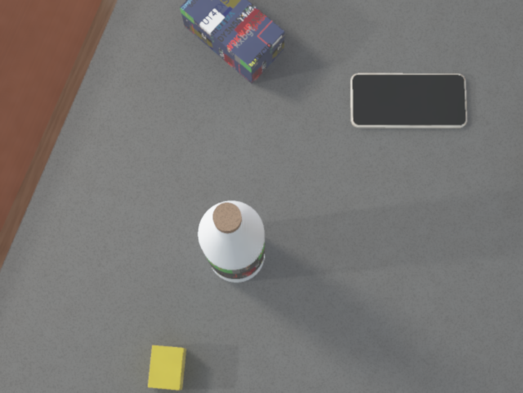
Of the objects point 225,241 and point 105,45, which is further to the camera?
point 105,45

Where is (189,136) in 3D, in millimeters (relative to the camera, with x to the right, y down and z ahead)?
(-100, -83, 1269)

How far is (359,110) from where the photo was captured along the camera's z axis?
49.83 inches

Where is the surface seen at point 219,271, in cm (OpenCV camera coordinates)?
(-5.2, 9.3, 114.1)

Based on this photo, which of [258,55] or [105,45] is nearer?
[258,55]

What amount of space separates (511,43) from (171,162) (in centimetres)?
50.5

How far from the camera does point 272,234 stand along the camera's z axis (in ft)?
4.075

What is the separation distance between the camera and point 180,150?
126.5cm

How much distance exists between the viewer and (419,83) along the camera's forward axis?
127.2 cm

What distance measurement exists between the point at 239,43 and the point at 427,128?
0.285m

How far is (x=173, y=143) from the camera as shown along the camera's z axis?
1267 millimetres

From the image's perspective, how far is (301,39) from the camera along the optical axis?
1294 millimetres

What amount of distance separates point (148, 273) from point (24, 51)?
0.652 m

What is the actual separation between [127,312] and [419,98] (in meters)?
0.492

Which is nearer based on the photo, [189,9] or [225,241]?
[225,241]

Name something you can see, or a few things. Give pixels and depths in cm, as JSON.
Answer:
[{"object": "bottle", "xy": [233, 241], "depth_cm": 100.3}, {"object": "box", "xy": [235, 33], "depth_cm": 122.2}]

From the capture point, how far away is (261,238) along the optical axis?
1.049 metres

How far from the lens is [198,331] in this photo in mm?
1218
